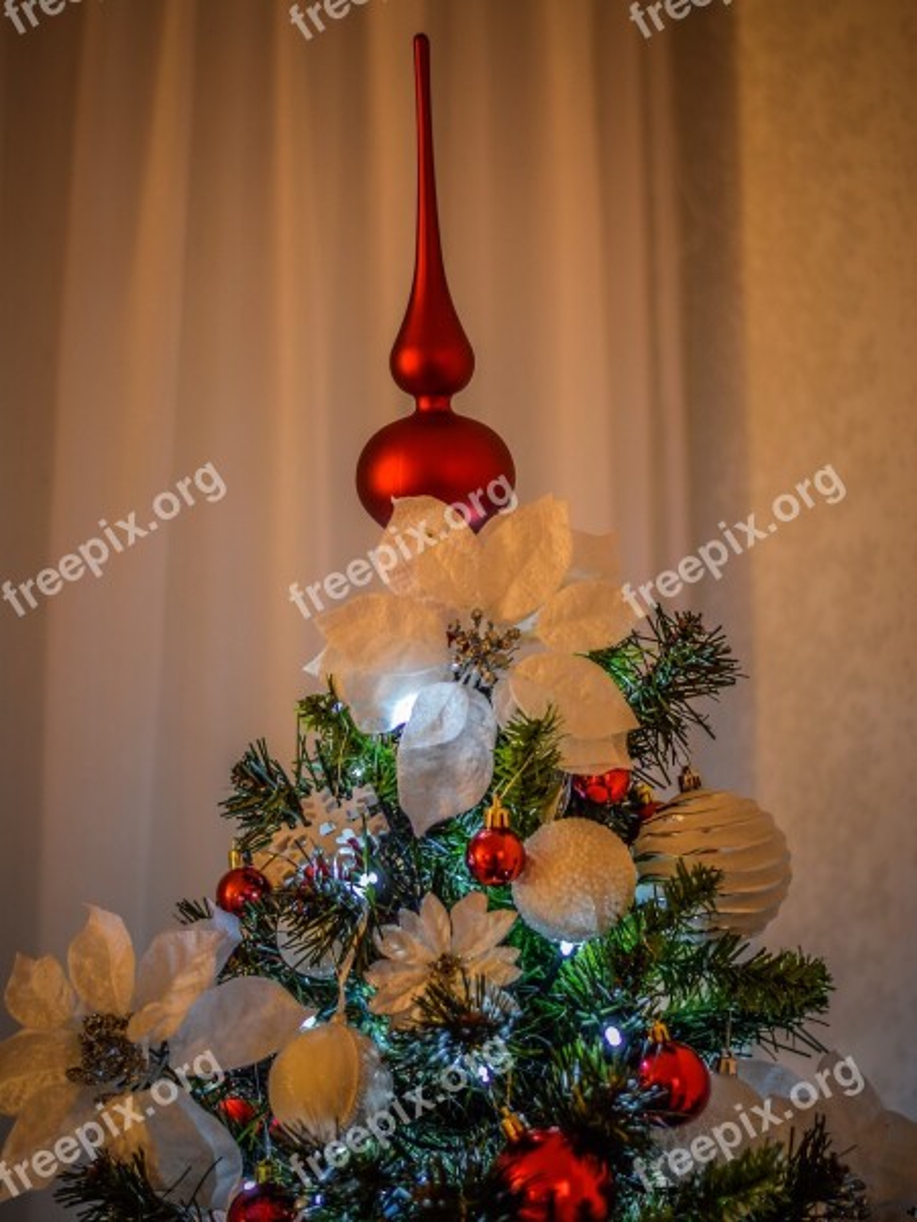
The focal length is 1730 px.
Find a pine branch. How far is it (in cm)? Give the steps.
Position in the image: (691, 976)
Opposite edges: (569, 960), (828, 996)
Span in the image = sqrt((828 - 569)^2 + (996 - 960)^2) = 261 px
Real span: about 12.5 cm
Depth = focal length * real span / span in the image = 1730 * 12.5 / 261 = 82.9 cm
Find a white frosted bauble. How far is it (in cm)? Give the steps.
Position in the image: (724, 852)
Opposite edges: (659, 809), (781, 901)
Span in the image = sqrt((781 - 659)^2 + (901 - 809)^2) = 153 px
Real span: about 7.8 cm
Depth = focal length * real span / span in the image = 1730 * 7.8 / 153 = 88.2 cm
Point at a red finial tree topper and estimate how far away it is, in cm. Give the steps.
Position in the image: (430, 373)
Opposite edges: (422, 35), (435, 495)
Span in the image = sqrt((435 - 422)^2 + (495 - 35)^2) = 460 px
Real span: about 28.4 cm
Depth = focal length * real span / span in the image = 1730 * 28.4 / 460 = 106.8 cm
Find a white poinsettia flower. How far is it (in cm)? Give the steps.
Position in the image: (481, 644)
Opposite edges: (363, 730), (612, 554)
Span in the image = sqrt((612 - 363)^2 + (730 - 554)^2) = 305 px
Real span: about 15.3 cm
Depth = focal length * real span / span in the image = 1730 * 15.3 / 305 = 86.8 cm
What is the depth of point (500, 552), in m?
0.873
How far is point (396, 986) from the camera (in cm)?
80.3
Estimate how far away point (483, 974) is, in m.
0.798
